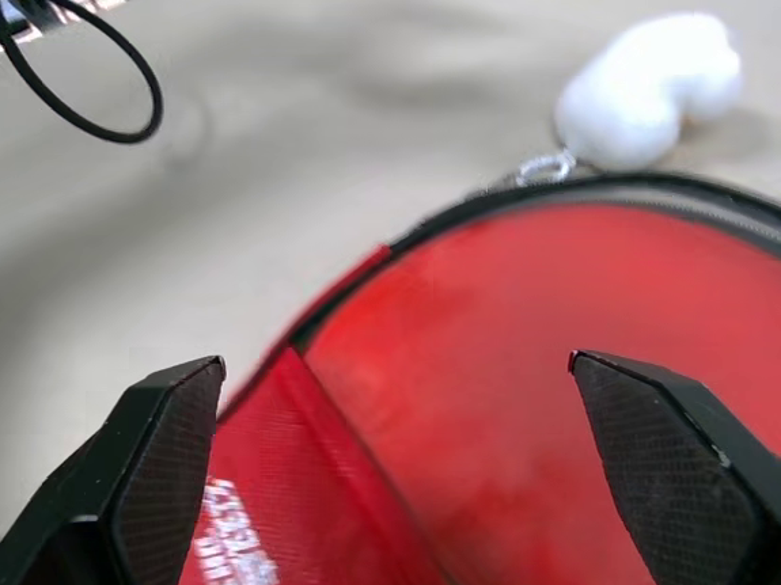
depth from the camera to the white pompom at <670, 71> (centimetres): 20.8
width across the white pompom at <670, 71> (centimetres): 4.7
